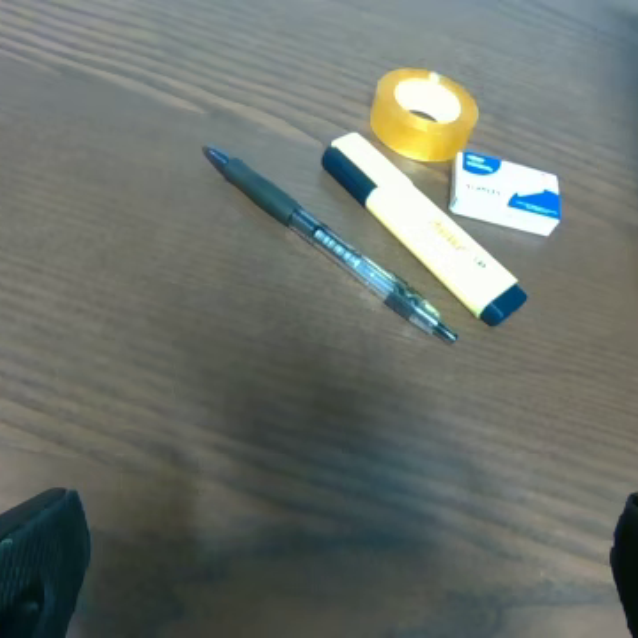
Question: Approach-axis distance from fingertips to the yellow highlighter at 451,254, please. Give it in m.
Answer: 0.169 meters ahead.

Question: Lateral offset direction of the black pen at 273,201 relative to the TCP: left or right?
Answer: Left, judging by the image.

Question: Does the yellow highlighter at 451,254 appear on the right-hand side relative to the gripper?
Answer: Yep

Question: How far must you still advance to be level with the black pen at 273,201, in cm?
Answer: 18.1 centimeters.

